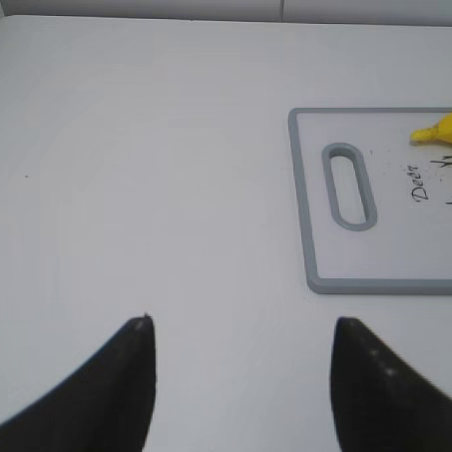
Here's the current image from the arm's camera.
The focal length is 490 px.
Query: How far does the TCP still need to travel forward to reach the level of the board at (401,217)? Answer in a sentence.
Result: Depth-wise, along the approach, the board at (401,217) lies in front of the fingers by 30.7 cm.
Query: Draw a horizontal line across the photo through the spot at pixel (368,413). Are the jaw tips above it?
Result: Yes.
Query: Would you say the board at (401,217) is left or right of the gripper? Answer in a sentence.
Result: From the hand's current position, the board at (401,217) is to the right.
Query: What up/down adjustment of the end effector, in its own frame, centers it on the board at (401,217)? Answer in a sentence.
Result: In gripper coordinates, the vertical correction needed to align with the board at (401,217) is 7.2 cm down.
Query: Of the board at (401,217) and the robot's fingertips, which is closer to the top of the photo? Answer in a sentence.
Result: The board at (401,217) is closer to the top edge than the robot's fingertips.
